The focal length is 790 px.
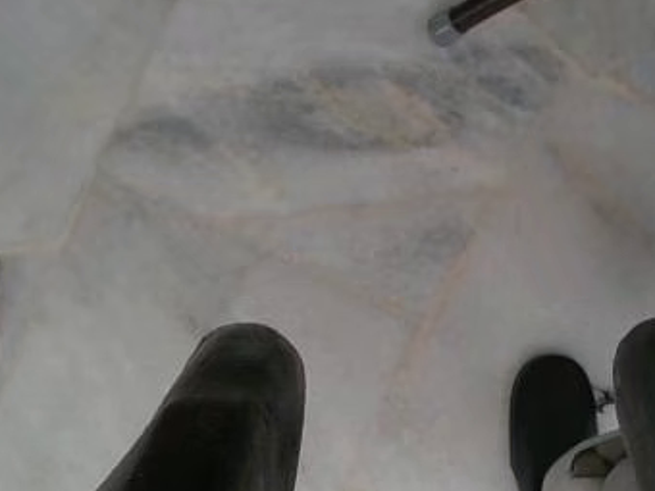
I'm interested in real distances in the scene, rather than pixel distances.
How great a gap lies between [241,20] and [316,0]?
0.066 metres

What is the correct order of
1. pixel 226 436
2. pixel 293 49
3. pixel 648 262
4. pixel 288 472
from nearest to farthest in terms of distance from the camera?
1. pixel 226 436
2. pixel 288 472
3. pixel 648 262
4. pixel 293 49

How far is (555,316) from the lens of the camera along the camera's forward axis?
627mm

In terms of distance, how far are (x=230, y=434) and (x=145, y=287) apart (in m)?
0.642

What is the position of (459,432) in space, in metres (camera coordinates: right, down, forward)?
(0.109, 0.155, 0.633)

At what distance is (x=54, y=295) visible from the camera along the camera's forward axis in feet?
2.335

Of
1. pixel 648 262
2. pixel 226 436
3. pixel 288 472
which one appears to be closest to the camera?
pixel 226 436

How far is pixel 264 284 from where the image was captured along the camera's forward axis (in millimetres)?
676

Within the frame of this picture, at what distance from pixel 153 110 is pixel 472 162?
0.914 ft

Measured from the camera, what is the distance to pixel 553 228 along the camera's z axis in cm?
63.4

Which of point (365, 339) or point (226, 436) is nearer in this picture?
point (226, 436)

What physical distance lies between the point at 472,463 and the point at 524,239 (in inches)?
7.50

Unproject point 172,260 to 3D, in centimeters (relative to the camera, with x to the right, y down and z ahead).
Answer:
(-13.3, 1.5, 69.3)

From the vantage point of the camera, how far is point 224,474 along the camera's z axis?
0.217 ft

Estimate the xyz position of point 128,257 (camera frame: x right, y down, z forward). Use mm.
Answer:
(-172, 12, 701)

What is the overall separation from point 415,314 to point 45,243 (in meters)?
0.331

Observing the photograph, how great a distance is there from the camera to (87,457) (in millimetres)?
695

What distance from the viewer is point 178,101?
703mm

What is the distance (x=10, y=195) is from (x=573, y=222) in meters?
0.488

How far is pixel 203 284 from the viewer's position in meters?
0.686

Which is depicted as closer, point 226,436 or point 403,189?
point 226,436

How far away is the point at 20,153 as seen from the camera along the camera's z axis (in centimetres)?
72.8

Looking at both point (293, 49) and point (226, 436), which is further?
point (293, 49)
